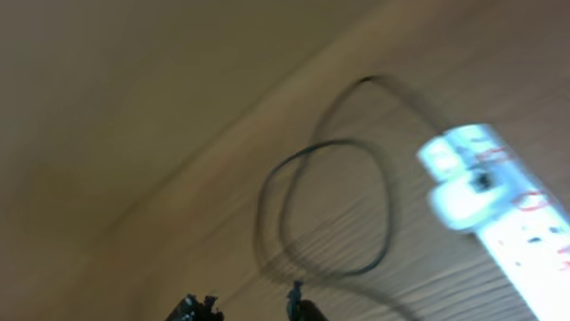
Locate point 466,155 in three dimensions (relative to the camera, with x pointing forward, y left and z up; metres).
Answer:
(0.410, -0.184, 0.005)

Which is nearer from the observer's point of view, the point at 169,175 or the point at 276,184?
the point at 276,184

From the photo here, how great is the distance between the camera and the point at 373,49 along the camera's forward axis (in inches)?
22.03

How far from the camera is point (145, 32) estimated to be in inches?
20.13

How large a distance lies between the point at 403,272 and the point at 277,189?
8.49 inches

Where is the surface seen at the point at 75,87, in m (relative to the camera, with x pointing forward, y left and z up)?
(0.536, 0.302, 0.106)

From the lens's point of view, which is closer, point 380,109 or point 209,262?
point 380,109

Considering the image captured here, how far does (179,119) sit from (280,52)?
200 millimetres

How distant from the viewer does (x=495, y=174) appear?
1.171 feet

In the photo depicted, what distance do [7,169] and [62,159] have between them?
0.290 feet

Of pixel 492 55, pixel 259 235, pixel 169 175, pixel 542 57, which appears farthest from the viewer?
pixel 169 175

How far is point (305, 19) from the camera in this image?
22.66 inches

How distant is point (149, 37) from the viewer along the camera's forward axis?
1.697ft

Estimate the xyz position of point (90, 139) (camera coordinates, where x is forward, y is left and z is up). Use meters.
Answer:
(0.617, 0.322, 0.035)

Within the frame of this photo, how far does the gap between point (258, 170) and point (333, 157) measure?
131mm

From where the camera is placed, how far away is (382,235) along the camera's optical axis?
1.500ft

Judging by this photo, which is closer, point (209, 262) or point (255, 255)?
point (255, 255)

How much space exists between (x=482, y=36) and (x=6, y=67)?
598mm

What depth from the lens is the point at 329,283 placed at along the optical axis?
0.47 meters

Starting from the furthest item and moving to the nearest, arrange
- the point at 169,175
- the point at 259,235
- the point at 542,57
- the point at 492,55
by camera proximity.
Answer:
the point at 169,175 → the point at 259,235 → the point at 492,55 → the point at 542,57

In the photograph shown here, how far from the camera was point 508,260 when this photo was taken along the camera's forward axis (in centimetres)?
35.8

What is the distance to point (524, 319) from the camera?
35.7 centimetres

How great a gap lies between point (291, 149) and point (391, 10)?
0.24 metres
